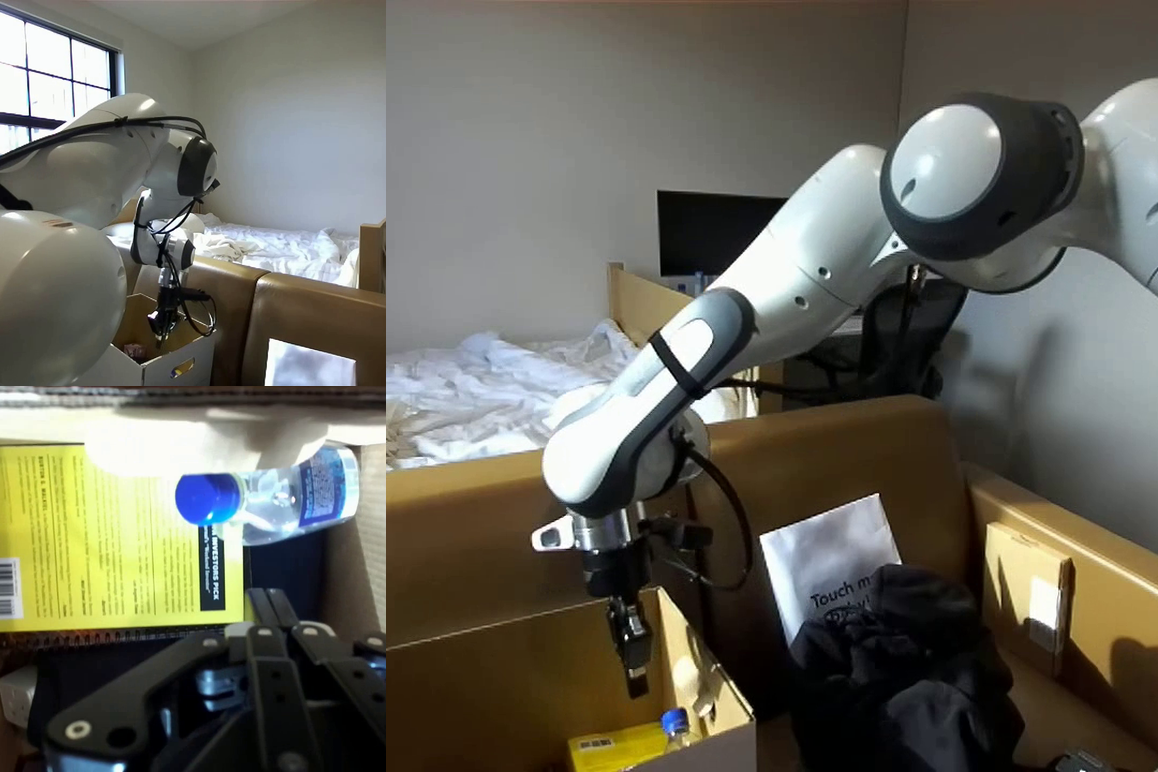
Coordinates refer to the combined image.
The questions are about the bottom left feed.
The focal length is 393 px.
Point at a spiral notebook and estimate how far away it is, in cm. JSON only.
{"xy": [99, 637], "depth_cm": 33.4}
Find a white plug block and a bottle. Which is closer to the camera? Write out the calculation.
White plug block: pixel (17, 695), depth ~ 33.4 cm
Bottle: pixel (276, 506), depth ~ 21.9 cm
Compare the depths: 21.9 < 33.4
Answer: bottle
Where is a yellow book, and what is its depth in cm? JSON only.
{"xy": [67, 547], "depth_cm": 29.6}
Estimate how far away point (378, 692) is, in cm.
9.3
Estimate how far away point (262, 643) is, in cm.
12.2
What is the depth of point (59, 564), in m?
0.297
